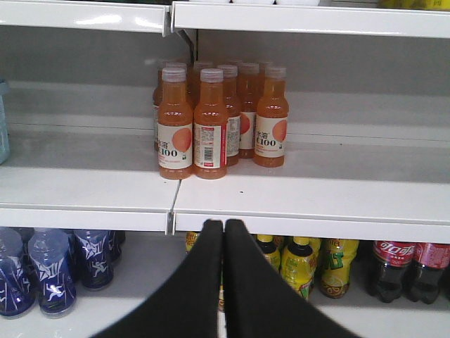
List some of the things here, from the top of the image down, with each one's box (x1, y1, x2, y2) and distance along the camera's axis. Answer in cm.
- orange sauce bottle: [153, 61, 166, 151]; 71.9 cm
- orange sauce bottle: [188, 61, 213, 107]; 66.7 cm
- orange sauce bottle: [258, 61, 273, 97]; 70.5 cm
- orange sauce bottle: [165, 62, 195, 111]; 61.8 cm
- orange sauce bottle: [238, 63, 259, 158]; 70.7 cm
- orange sauce bottle: [217, 65, 240, 166]; 65.1 cm
- orange sauce bottle: [254, 66, 289, 168]; 67.3 cm
- orange sauce bottle: [194, 68, 229, 179]; 61.0 cm
- orange sauce bottle: [158, 68, 193, 180]; 60.5 cm
- dark blue bottle: [28, 228, 76, 318]; 66.0 cm
- dark blue bottle: [74, 230, 113, 291]; 76.9 cm
- dark blue bottle: [108, 230, 122, 263]; 83.4 cm
- yellow bottle: [281, 237, 316, 300]; 66.0 cm
- yellow bottle: [320, 239, 359, 299]; 73.9 cm
- dark soda bottle: [366, 241, 416, 303]; 73.7 cm
- dark soda bottle: [403, 243, 450, 304]; 75.4 cm

